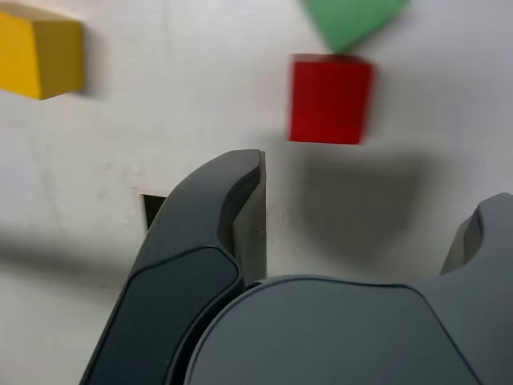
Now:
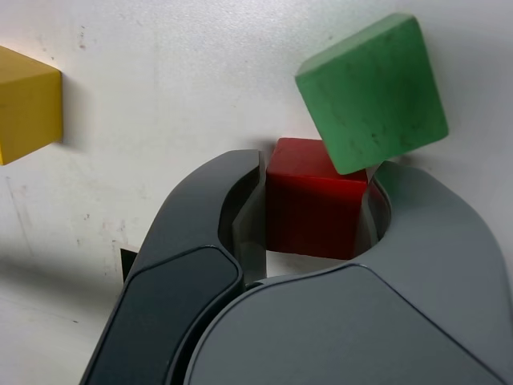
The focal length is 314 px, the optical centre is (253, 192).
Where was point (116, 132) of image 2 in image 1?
[132, 73]
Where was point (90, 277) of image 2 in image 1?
[113, 232]
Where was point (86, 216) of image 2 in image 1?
[108, 165]
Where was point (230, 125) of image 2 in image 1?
[232, 49]
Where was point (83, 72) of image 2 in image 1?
[100, 19]
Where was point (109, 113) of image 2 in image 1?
[125, 55]
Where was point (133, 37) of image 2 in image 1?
out of view
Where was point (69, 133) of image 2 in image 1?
[89, 82]
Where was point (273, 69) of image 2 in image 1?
out of view
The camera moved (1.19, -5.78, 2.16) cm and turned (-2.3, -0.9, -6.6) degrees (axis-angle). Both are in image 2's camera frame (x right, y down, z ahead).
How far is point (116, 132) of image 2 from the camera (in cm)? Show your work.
In image 1: (132, 73)
Lens distortion: small
Without the rotation = (132, 73) rotated by (2.3, 0.9, 6.6) degrees = (151, 46)
Shift in y = 46 - 132 = -86 px
Pixels from centre = 46 - 192 = -146 px
Depth = (focal length · move down - pixels from centre · move ahead) / shift = (314 · (-5.78) - (-146) · 2.16) / (-86) = (-1814.92 - (-315.36)) / (-86) = -1499.56 / (-86) = 17.4 cm
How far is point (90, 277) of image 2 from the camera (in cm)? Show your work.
In image 1: (113, 232)
Lens distortion: small
Without the rotation = (113, 232) rotated by (2.3, 0.9, 6.6) degrees = (116, 203)
Shift in y = 203 - 277 = -74 px
Pixels from centre = 203 - 192 = 11 px
Depth = (focal length · move down - pixels from centre · move ahead) / shift = (314 · (-5.78) - 11 · 2.16) / (-74) = (-1814.92 - 23.76) / (-74) = -1838.68 / (-74) = 24.8 cm
